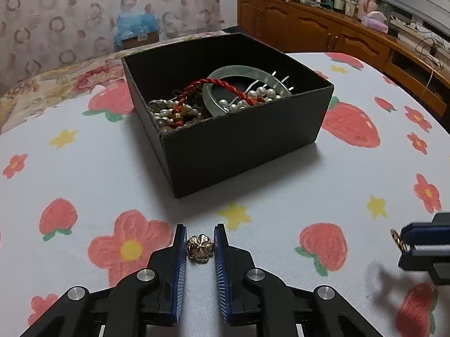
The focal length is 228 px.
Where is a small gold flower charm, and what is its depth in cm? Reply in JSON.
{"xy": [199, 247], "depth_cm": 12.5}
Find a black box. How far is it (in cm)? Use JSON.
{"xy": [238, 142], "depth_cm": 13.3}
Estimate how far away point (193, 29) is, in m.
1.773
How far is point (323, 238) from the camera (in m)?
0.126
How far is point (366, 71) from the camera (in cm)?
29.0
